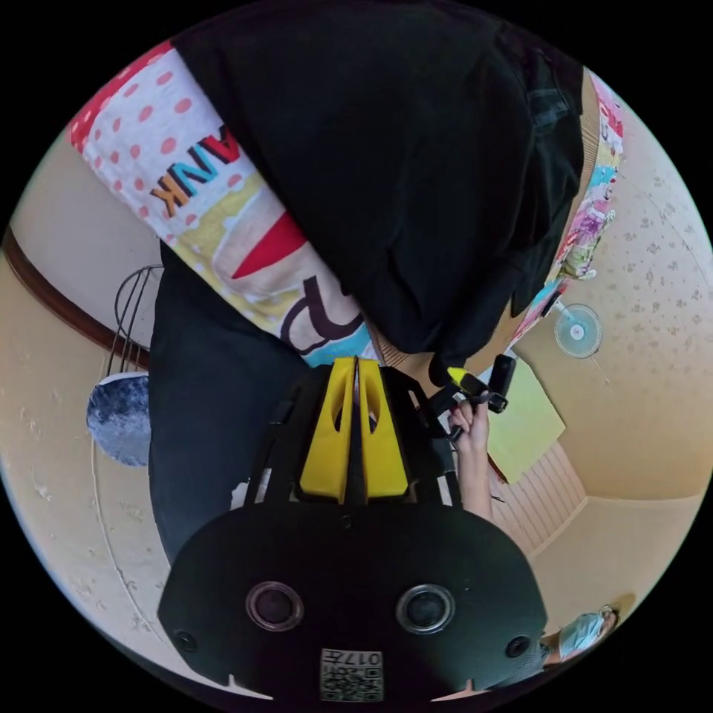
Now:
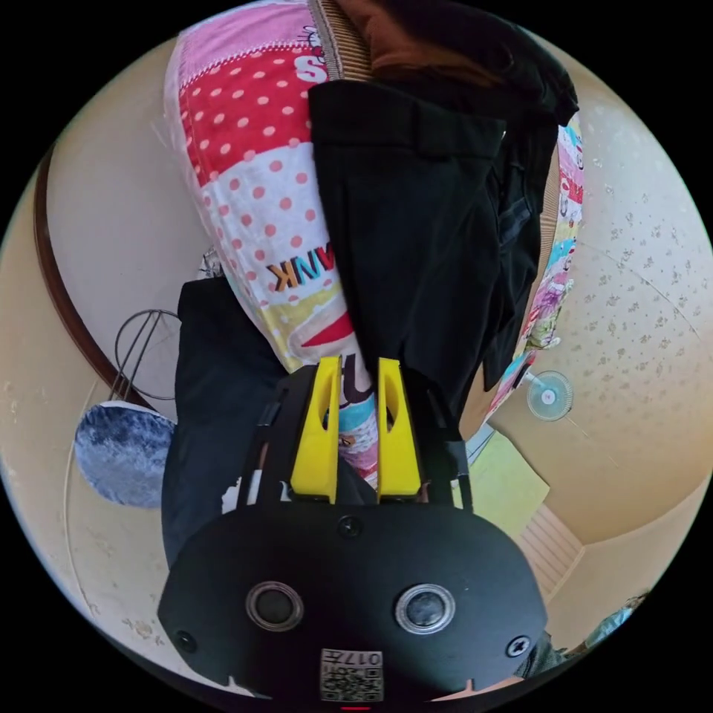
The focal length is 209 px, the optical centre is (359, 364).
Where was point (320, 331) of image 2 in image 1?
[248, 253]
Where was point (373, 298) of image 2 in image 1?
[311, 183]
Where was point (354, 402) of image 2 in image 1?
[334, 338]
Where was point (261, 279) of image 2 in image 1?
[154, 211]
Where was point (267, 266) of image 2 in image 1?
[150, 192]
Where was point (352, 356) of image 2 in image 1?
[312, 280]
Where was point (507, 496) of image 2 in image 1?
[523, 427]
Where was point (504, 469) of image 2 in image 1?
[523, 399]
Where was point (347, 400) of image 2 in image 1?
[324, 337]
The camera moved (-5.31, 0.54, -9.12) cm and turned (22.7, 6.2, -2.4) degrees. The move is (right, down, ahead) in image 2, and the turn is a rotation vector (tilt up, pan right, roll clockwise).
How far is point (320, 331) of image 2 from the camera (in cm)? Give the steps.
Match in image 1: (248, 253)
Lens distortion: too large to triangulate
Estimated depth ≈ 23.8 cm
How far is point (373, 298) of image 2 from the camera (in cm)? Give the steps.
Match in image 1: (311, 183)
Lens distortion: too large to triangulate
Estimated depth ≈ 22.1 cm
